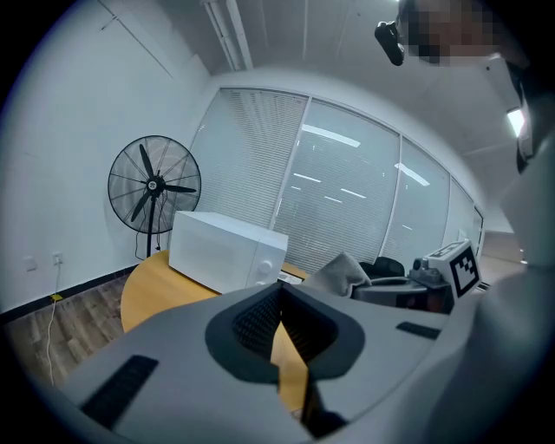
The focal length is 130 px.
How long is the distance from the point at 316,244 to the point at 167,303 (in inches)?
41.33

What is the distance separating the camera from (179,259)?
1.440ft

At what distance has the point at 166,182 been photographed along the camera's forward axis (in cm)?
83.4

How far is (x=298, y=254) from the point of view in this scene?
43.95 inches

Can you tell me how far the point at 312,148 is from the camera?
3.497ft

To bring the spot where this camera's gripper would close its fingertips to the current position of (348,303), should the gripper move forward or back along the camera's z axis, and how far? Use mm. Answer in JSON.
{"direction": "back", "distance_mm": 43}

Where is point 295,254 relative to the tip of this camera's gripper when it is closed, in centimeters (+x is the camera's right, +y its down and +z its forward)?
(13.6, 23.7, 100.8)

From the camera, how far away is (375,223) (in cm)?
105.2

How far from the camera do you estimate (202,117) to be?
112.6 centimetres

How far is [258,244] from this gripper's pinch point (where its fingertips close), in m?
0.30

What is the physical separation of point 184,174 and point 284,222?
0.93 metres

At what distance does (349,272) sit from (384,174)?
1.35 metres

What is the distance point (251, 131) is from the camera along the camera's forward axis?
1098mm

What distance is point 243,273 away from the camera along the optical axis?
41.3 cm

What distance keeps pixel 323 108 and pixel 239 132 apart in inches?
34.45

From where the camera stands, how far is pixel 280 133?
108.1 cm

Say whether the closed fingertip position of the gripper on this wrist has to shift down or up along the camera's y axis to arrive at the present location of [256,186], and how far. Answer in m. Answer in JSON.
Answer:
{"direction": "up", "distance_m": 0.358}

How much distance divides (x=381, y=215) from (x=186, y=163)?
1758mm

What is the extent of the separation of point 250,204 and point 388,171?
1368mm

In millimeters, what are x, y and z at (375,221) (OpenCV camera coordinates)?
(889, 1, 1051)

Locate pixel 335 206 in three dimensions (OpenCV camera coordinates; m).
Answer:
(0.487, -0.127, 1.075)

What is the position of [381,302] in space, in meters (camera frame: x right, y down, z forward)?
(0.137, 0.108, 0.131)
